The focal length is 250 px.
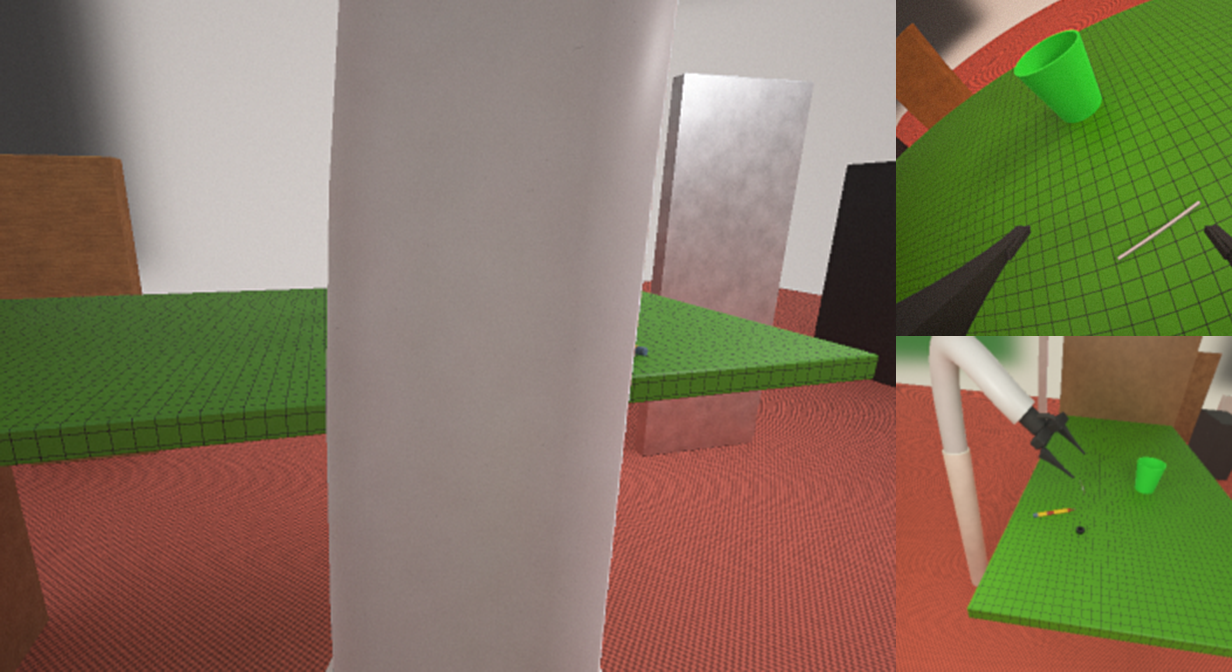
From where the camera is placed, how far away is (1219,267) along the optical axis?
5.45 inches

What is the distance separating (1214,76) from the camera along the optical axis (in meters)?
0.229

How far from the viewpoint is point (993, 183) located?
0.323 metres

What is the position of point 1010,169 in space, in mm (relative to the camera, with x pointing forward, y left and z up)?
(319, 69, -2)

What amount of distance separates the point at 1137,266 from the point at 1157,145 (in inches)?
4.38

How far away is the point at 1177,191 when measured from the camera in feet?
0.613

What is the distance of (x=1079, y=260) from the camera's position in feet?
0.659

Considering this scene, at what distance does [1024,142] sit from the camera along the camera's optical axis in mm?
336

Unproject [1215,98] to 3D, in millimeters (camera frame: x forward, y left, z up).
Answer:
(213, -149, 70)

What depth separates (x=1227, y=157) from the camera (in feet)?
0.578

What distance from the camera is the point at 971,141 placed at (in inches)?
16.87

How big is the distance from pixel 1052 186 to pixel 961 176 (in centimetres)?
19.3

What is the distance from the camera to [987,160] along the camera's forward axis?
36.0 centimetres

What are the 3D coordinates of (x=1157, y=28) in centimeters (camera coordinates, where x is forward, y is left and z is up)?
(34.1, -13.9, 22.4)

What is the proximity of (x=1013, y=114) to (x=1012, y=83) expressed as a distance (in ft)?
0.373
